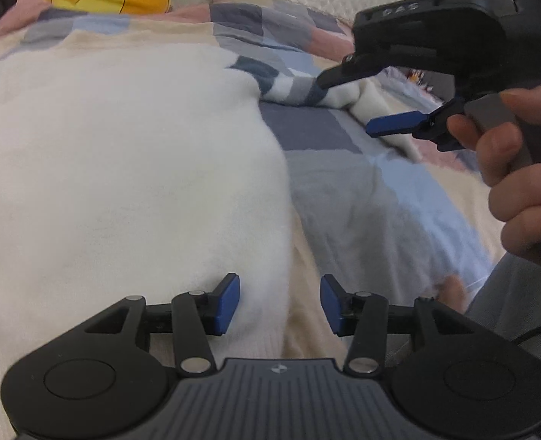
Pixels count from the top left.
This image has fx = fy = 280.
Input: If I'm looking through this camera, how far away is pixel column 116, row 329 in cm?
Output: 8.4 cm
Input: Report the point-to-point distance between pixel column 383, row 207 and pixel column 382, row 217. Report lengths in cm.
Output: 1.9 cm
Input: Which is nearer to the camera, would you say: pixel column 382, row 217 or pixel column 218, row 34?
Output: pixel column 382, row 217
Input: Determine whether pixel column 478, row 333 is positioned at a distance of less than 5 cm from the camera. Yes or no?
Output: no
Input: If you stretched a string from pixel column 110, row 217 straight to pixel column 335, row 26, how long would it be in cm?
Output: 121.5 cm
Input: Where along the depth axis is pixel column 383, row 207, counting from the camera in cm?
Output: 29.7 cm
